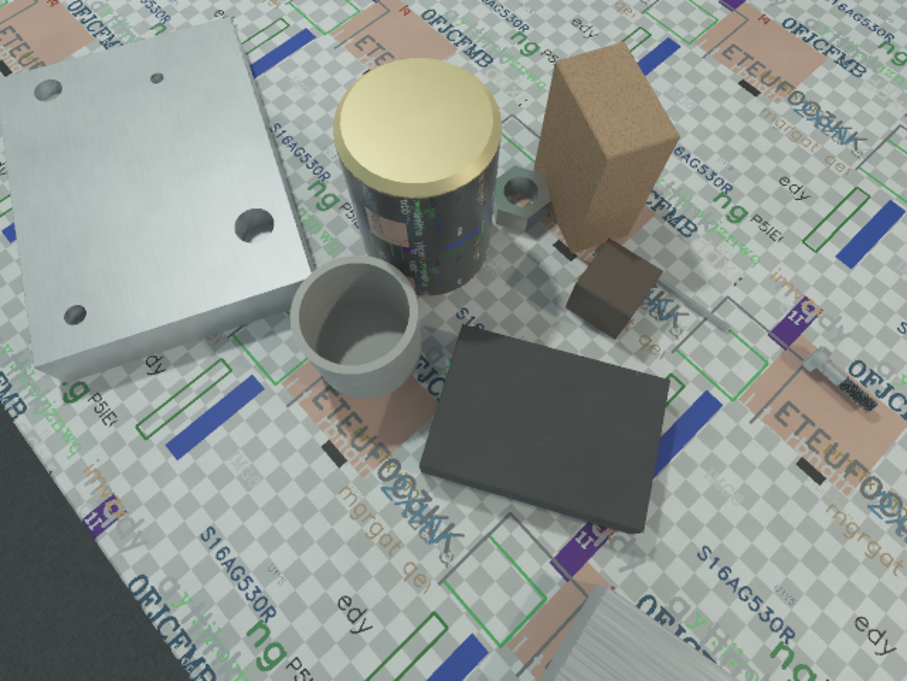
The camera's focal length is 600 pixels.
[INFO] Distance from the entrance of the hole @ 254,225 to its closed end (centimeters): 1.7 cm
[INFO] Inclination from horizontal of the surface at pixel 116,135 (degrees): 0°
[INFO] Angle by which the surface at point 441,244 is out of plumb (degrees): 0°
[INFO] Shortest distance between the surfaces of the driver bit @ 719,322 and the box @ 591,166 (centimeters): 1.8 cm
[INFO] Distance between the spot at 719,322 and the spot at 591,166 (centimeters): 12.2 cm
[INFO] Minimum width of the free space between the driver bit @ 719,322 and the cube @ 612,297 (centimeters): 1.0 cm
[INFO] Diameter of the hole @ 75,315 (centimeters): 1.2 cm
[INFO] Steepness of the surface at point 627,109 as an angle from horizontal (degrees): 0°
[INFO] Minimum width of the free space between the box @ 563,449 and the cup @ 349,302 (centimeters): 1.9 cm
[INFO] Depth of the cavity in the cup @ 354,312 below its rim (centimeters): 4.8 cm
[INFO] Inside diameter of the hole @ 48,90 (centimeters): 1.7 cm
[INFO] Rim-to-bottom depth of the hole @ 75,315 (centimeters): 1.1 cm
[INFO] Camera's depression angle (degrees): 70°
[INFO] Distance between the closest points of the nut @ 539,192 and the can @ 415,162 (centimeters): 0.6 cm
